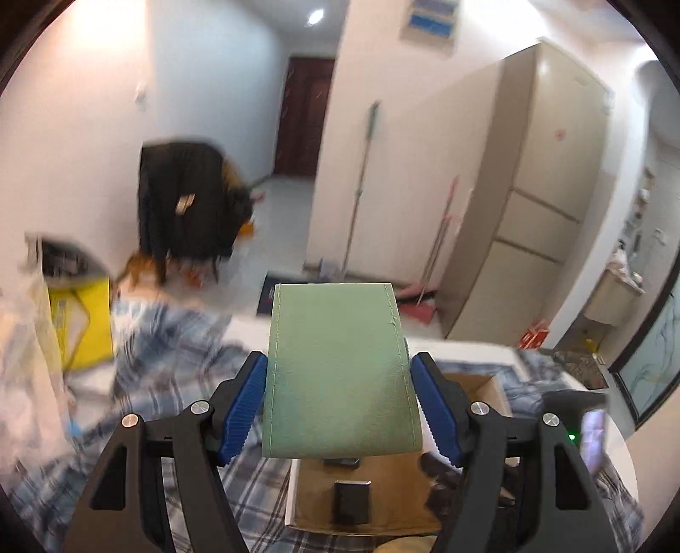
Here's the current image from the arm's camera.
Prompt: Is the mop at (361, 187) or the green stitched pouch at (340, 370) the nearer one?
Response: The green stitched pouch.

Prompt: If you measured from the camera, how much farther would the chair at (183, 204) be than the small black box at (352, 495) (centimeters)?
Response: 90.5 centimetres.

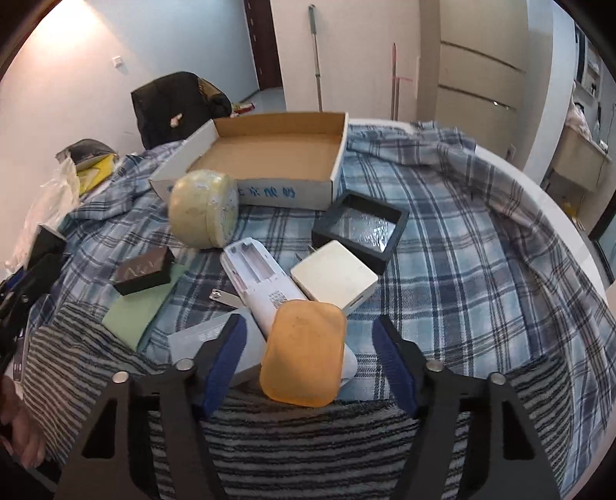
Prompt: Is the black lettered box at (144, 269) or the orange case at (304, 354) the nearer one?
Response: The orange case.

